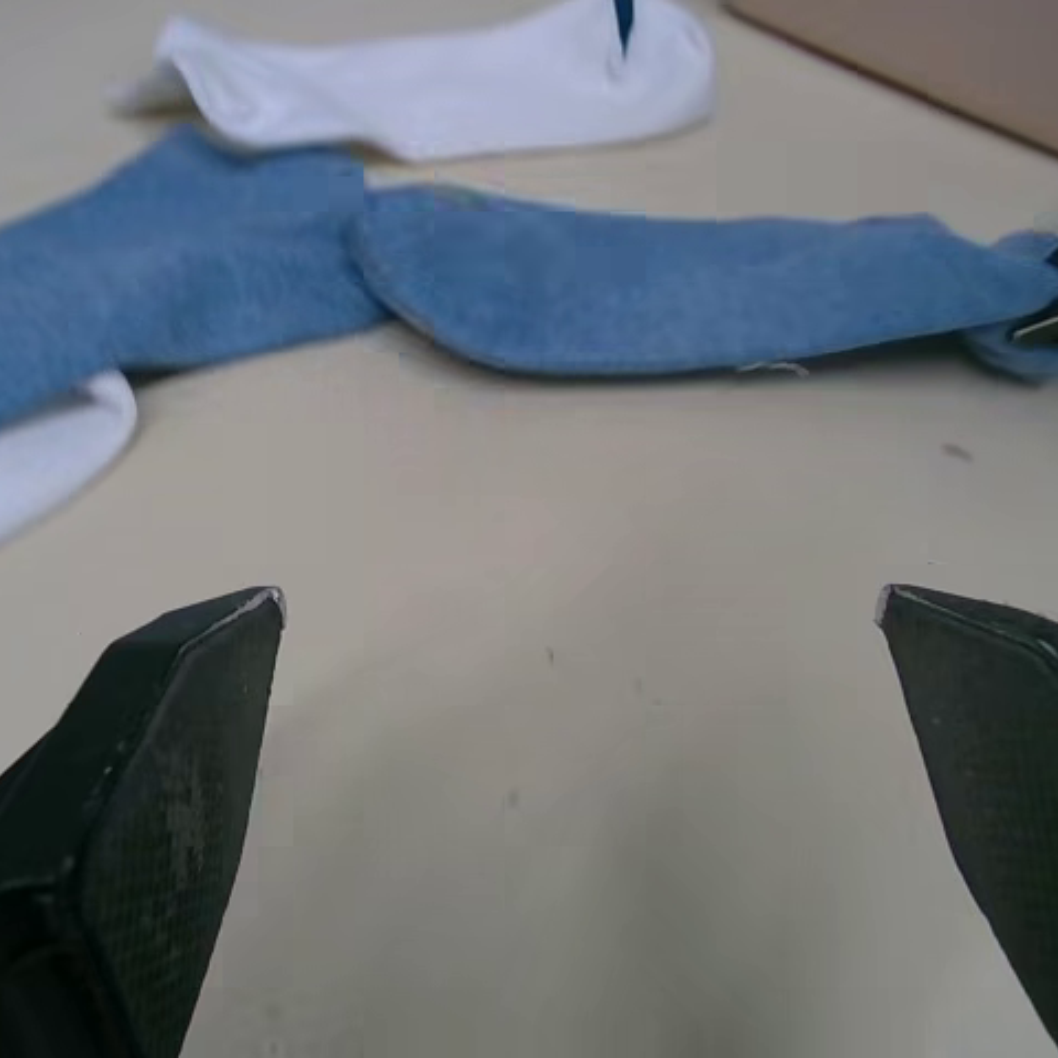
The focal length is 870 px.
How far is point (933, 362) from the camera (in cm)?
23.8
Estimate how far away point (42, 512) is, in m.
0.18
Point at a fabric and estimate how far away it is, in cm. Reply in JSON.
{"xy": [7, 479], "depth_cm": 18.0}
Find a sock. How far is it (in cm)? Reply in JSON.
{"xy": [552, 78], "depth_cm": 32.9}
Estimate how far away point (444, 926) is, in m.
0.13
